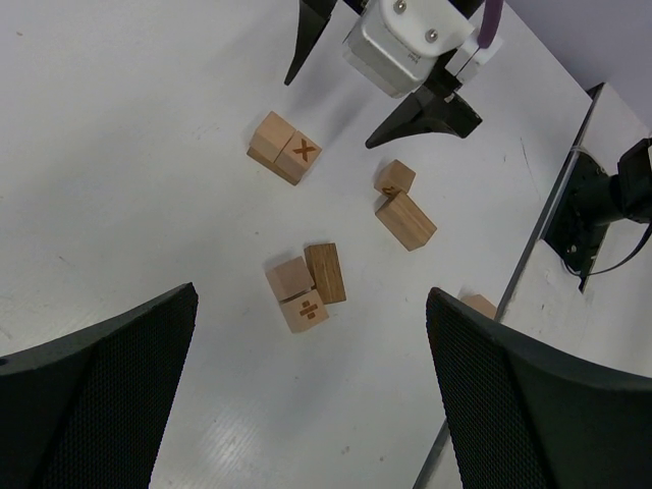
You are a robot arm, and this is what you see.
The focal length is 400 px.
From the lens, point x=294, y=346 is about 0.379 m away.
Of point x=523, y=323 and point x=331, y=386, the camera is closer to point x=331, y=386.
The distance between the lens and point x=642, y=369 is 0.584 m.
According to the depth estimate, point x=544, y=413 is 0.068 m from the camera.
